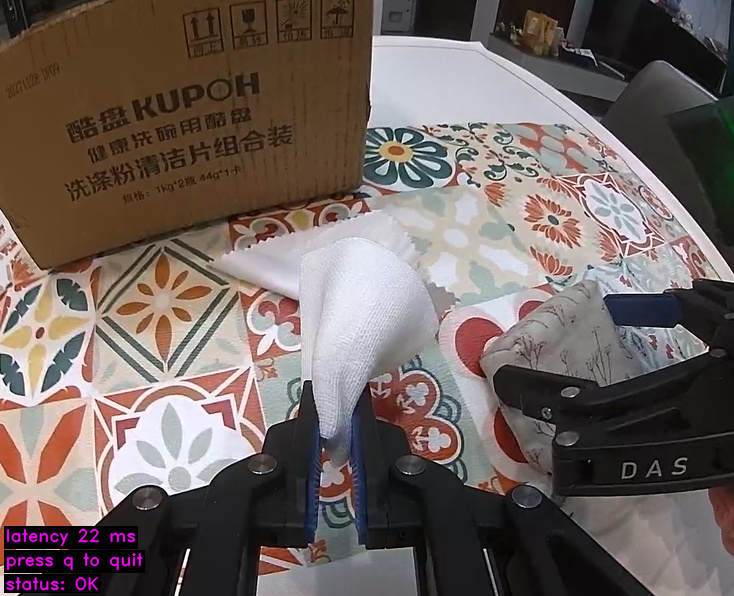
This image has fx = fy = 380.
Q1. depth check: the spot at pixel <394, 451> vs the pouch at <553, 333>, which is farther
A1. The pouch at <553, 333>

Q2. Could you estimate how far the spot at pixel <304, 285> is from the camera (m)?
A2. 0.141 metres

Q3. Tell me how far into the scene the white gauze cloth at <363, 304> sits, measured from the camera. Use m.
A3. 0.117 metres

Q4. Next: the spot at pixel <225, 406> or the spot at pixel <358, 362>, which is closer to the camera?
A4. The spot at pixel <358, 362>

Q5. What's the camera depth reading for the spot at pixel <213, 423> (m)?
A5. 0.153 metres

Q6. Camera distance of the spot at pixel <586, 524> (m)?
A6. 0.136 metres

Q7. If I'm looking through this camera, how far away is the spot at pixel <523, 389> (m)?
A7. 0.139 metres

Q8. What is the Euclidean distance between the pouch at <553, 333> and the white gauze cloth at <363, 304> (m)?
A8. 0.103 metres

